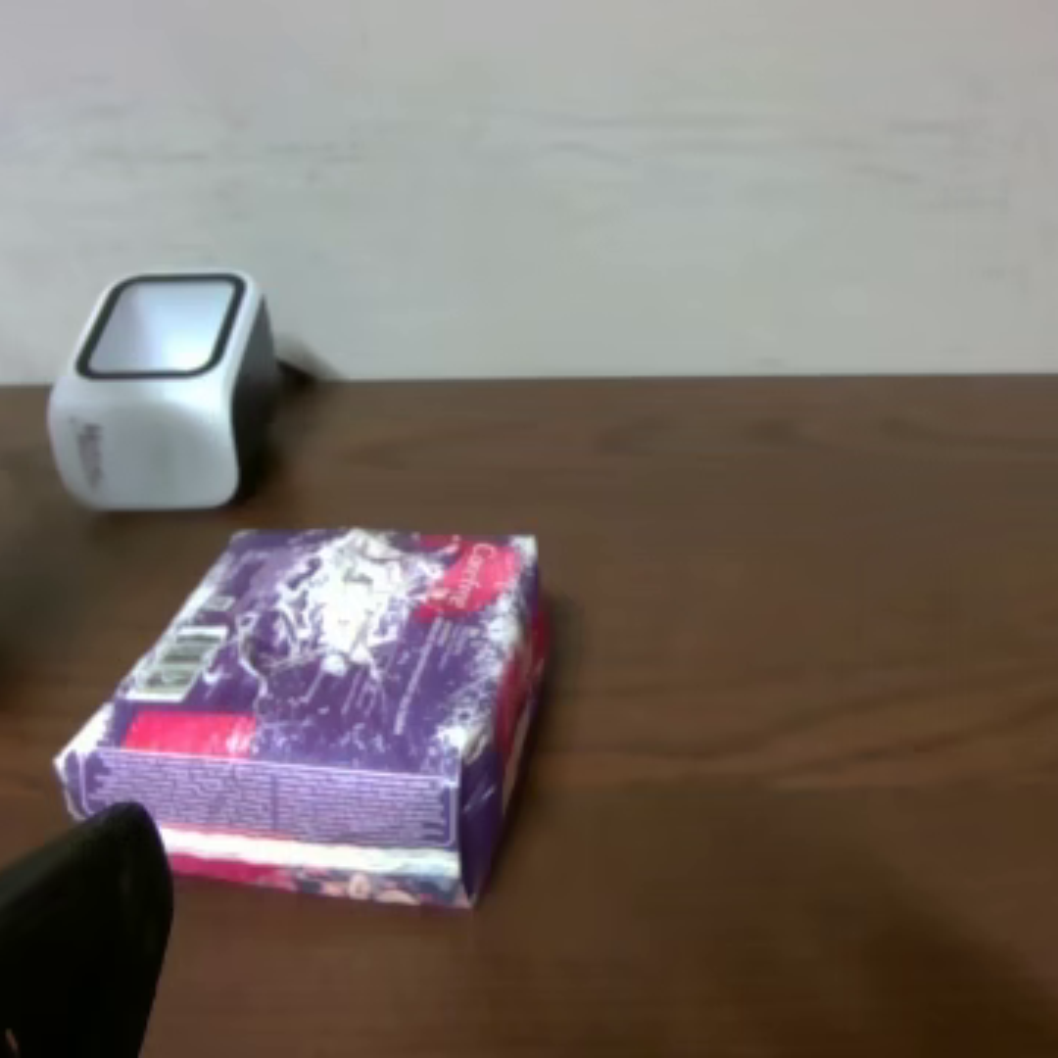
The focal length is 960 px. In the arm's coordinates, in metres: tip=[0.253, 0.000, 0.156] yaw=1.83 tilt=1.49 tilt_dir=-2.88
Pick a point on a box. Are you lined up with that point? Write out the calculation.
Box: pixel (310, 733)
Spot straight below the gripper: below the picture
Gap right in the picture ≈ -0.087 m
Gap up in the picture ≈ 0.133 m
Picture right, in the arm's axes = (cos(yaw), sin(yaw)) = (cos(1.83), sin(1.83)) = (-0.256, 0.967)
Picture up, in the arm's axes = (-sin(yaw), cos(yaw)) = (-0.967, -0.256)
Move = gap right × picture right + gap up × picture up = -0.087 × (-0.256, 0.967) + 0.133 × (-0.967, -0.256) = (-0.106, -0.118) m
Target = tip + move = (0.253, 0.000) + (-0.106, -0.118) = (0.147, -0.118) m
Distance to move = √((-0.106)² + (-0.118)²) = 0.159 m
Lined up (within 0.02 m)? 0.159 ≥ 0.02, so no
